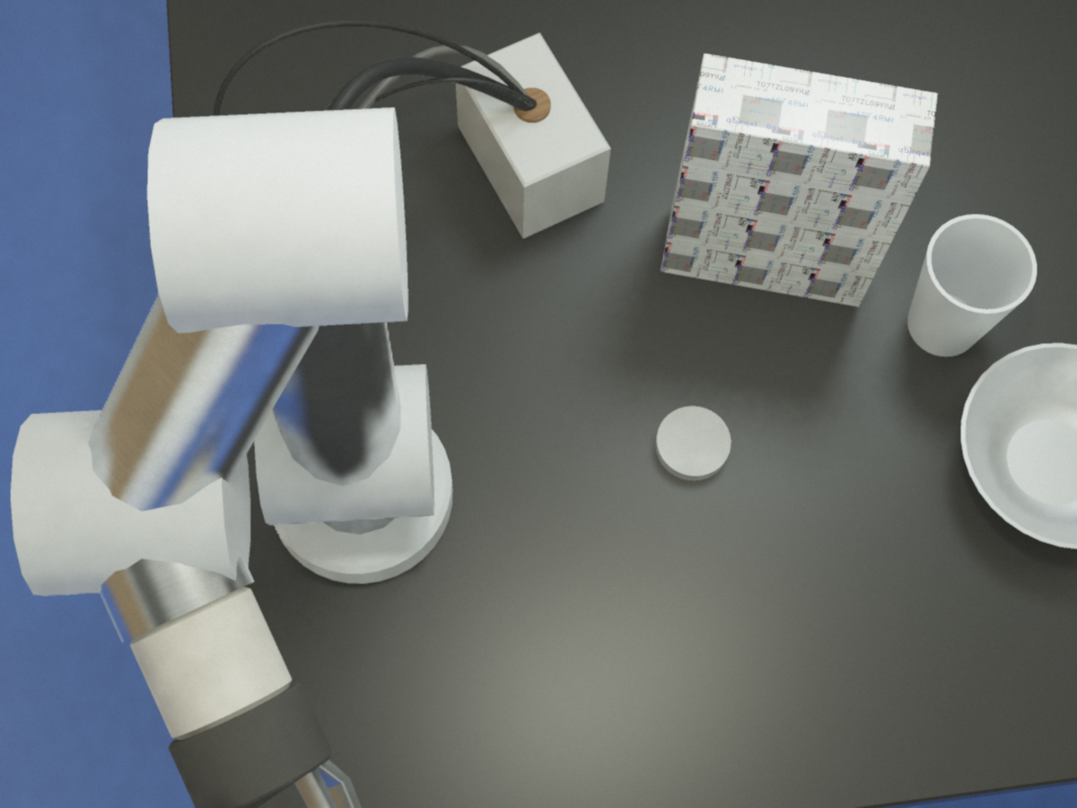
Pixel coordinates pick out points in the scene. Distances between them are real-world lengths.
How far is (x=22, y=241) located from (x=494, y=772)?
1.302 m

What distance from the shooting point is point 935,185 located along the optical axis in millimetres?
1271

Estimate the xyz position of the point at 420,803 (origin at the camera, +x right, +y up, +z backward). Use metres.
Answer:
(-0.082, -0.279, -1.083)

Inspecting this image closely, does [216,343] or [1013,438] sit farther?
[1013,438]

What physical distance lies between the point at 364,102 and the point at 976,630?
587 mm

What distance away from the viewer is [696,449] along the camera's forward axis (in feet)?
3.842

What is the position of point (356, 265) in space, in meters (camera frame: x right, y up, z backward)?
(-0.084, 0.064, -0.716)

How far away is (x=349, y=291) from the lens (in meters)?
0.726

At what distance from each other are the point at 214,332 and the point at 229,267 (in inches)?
2.10

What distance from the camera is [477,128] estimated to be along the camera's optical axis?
4.002 ft

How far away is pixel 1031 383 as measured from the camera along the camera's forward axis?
46.82 inches

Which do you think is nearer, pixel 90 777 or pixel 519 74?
pixel 519 74

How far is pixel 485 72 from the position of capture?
3.936 feet

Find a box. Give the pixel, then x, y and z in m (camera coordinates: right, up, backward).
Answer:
(795, 179), at (0.177, 0.155, -1.070)

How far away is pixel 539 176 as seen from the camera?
1.167 m

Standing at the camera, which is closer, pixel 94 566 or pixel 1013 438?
pixel 94 566

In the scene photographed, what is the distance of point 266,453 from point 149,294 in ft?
3.739

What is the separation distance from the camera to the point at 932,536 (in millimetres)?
1162
